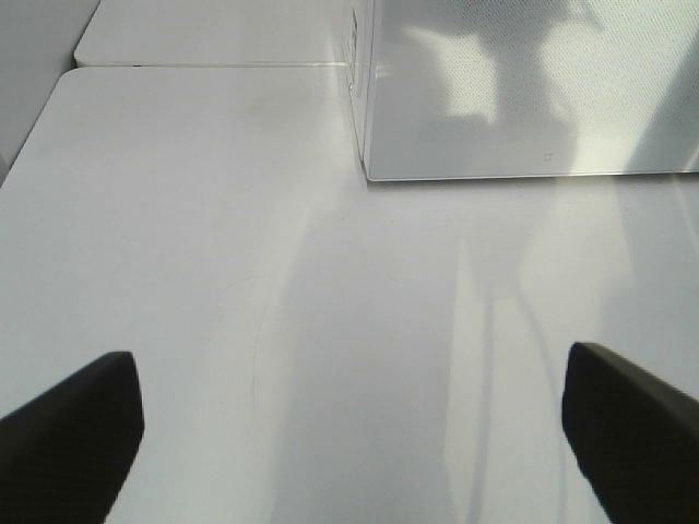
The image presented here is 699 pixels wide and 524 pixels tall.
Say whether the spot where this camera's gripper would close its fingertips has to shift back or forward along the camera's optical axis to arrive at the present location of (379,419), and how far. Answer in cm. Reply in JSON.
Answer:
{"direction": "forward", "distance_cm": 25.7}

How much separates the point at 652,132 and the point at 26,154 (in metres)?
0.619

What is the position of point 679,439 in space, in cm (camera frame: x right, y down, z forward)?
(5.1, 3.1, 8.3)

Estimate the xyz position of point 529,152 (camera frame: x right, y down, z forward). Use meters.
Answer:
(0.174, -0.083, 0.520)

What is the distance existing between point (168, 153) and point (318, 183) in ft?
0.535

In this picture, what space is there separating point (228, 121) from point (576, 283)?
0.397 m

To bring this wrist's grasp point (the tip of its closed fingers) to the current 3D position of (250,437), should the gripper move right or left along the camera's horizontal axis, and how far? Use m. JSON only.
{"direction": "left", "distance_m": 0.066}

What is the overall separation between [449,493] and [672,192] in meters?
0.394

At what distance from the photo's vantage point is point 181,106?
2.043 feet

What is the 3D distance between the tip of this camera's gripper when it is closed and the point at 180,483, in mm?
277

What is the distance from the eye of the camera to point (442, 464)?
0.359 meters

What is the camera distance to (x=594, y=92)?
18.71 inches

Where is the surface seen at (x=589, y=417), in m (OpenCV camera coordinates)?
(0.049, 0.036, 0.110)

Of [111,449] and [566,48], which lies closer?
[111,449]

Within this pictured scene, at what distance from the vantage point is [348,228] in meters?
0.502

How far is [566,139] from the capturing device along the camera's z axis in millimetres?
513

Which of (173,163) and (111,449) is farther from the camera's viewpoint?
(173,163)

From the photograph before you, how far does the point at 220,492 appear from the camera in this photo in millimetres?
342

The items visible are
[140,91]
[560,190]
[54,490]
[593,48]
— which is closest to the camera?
[54,490]

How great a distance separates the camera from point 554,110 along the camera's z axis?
48.5 cm

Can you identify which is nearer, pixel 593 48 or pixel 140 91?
pixel 593 48

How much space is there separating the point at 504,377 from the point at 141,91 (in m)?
0.512

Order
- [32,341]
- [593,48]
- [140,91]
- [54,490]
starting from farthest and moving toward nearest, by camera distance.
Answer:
[140,91]
[593,48]
[32,341]
[54,490]

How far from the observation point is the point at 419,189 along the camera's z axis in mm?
542

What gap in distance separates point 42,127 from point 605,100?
568mm

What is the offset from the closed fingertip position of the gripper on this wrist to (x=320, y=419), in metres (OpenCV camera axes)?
(-0.019, 0.095, 0.256)

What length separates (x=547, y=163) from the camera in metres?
0.535
